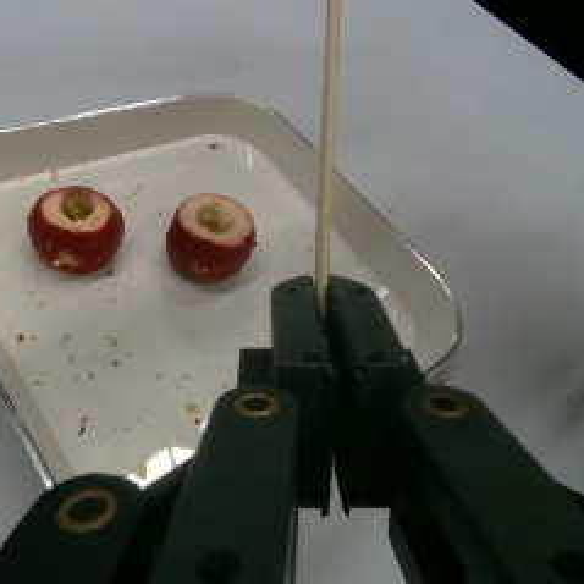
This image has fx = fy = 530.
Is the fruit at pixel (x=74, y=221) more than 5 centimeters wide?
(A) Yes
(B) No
(B) No
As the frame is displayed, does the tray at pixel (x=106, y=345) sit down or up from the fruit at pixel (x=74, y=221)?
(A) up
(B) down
(B) down
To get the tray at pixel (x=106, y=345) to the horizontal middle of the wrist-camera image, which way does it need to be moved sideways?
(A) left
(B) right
(B) right
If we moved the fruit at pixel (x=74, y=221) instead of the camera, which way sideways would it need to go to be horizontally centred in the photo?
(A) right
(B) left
(A) right
